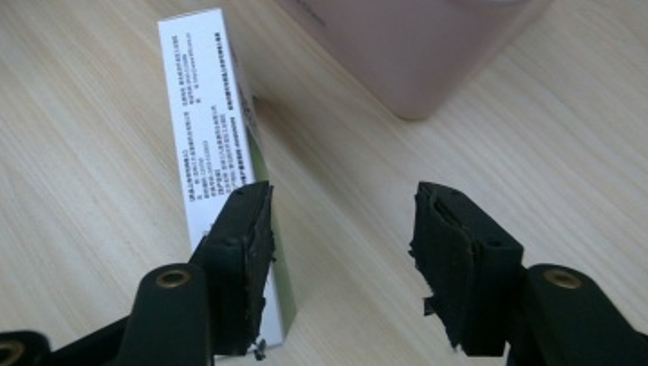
The distance from the camera to the spot at pixel (x=257, y=233) is 3 inches.
Measured from the camera, the spot at pixel (x=582, y=18) is 11 inches away.
Given the box seen at (x=416, y=26) and the spot at pixel (x=576, y=112), the farther one from the lens is the spot at pixel (x=576, y=112).
The picture puts the spot at pixel (x=55, y=199) at a depth of 9 inches.
The picture puts the spot at pixel (x=468, y=179) at a depth of 10 inches.
The box seen at (x=416, y=26) and the spot at pixel (x=257, y=233) sit about 5 inches from each other.
